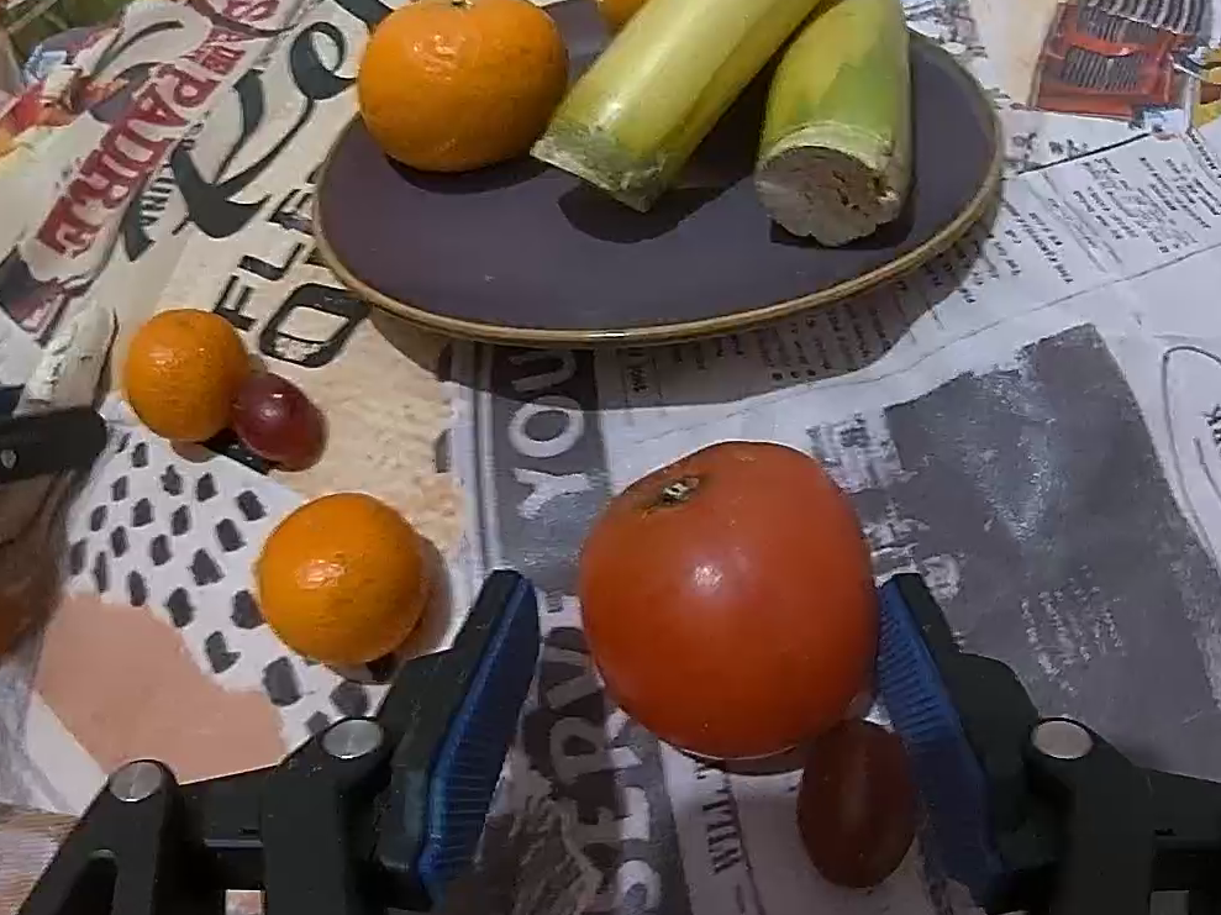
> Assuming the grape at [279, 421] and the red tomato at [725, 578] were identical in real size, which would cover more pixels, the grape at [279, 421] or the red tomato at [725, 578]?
the red tomato
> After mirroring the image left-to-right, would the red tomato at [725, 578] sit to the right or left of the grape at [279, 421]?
left
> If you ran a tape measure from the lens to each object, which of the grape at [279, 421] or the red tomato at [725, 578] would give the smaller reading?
the red tomato
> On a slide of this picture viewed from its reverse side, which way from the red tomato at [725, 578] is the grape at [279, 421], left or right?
right
